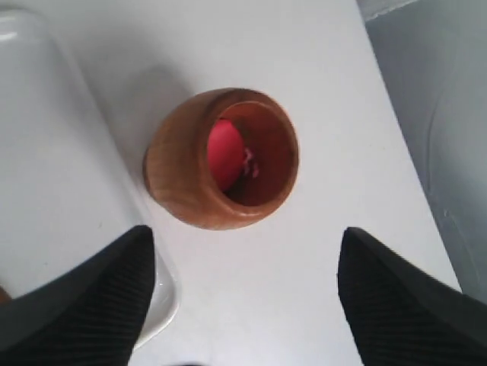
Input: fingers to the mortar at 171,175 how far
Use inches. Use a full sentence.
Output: The gap from the gripper tips to the mortar at 171,175 is around 5.7 inches.
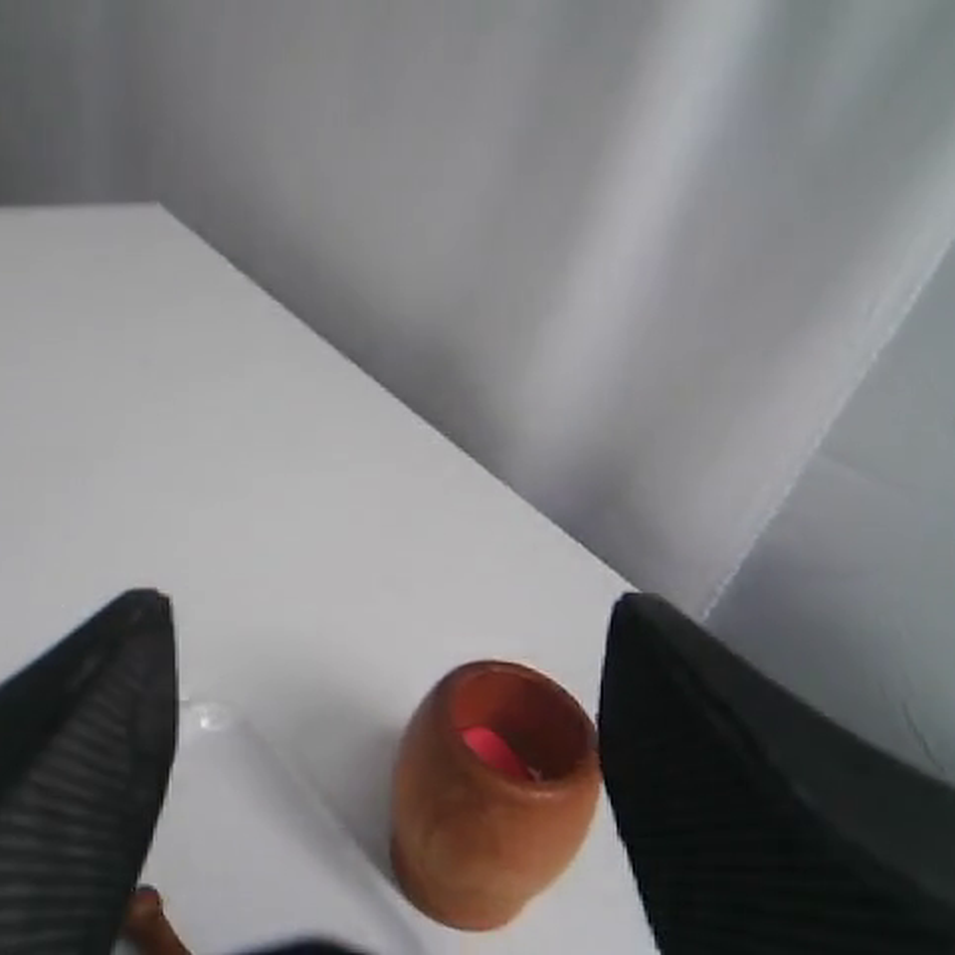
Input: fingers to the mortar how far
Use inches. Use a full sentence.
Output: The gap from the gripper tips to the mortar is around 14.4 inches.
